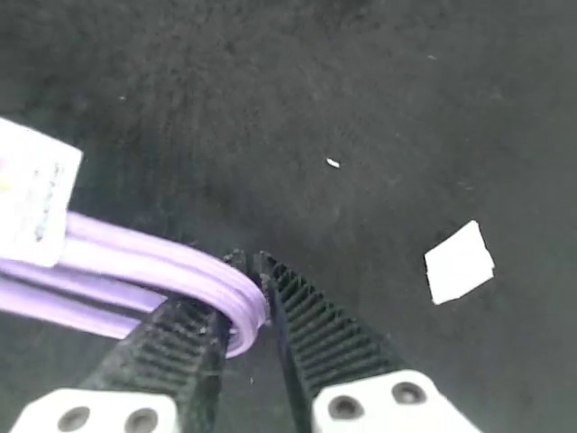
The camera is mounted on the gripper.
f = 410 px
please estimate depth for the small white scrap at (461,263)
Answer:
14.5 centimetres
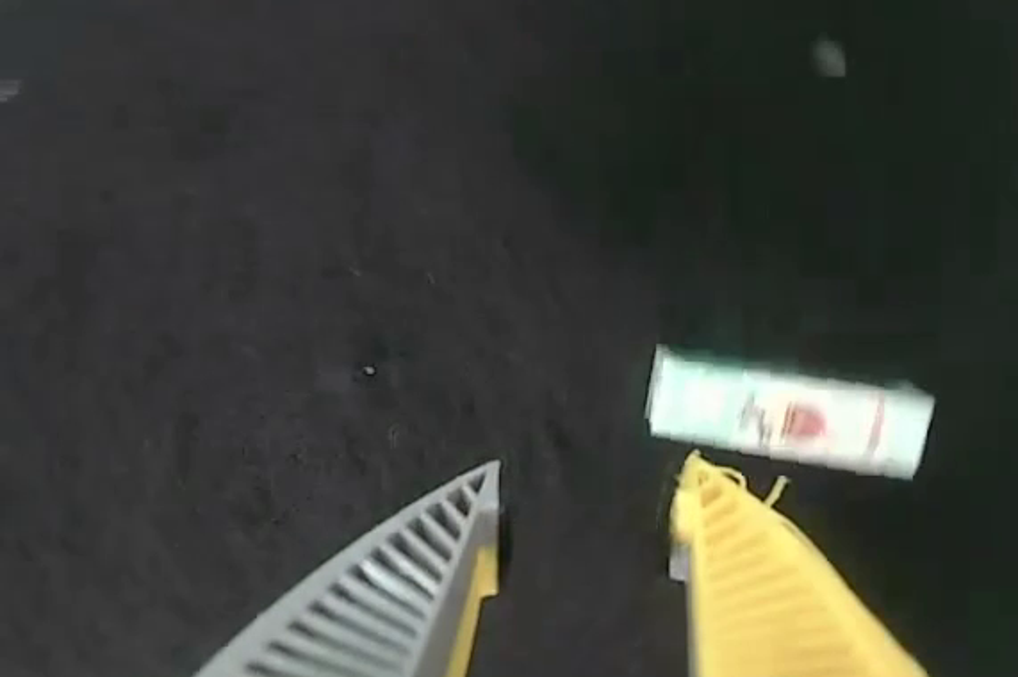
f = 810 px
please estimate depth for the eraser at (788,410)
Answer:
20.0 centimetres
